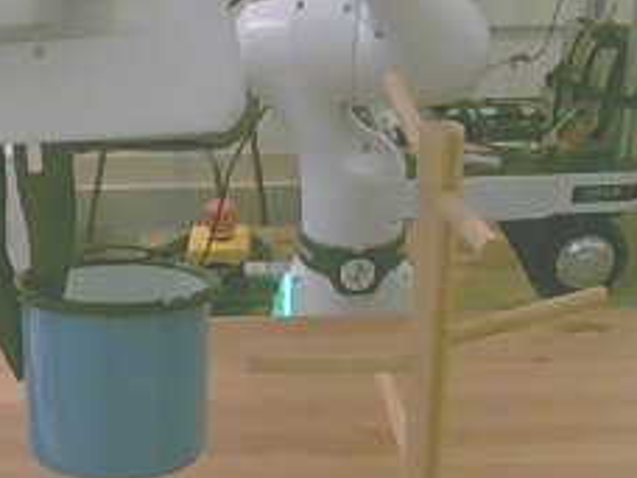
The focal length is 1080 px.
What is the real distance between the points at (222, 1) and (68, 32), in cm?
6.1
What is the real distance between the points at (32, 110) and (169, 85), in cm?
5.6
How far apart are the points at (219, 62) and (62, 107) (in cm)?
6.4
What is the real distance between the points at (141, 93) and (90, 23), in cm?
3.3
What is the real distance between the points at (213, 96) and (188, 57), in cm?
1.7
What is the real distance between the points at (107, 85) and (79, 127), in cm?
2.0
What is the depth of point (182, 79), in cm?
41.8
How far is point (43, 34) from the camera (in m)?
0.420
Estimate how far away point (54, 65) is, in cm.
42.3
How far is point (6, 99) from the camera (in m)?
0.429
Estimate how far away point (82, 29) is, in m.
0.417
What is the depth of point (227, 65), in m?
0.415
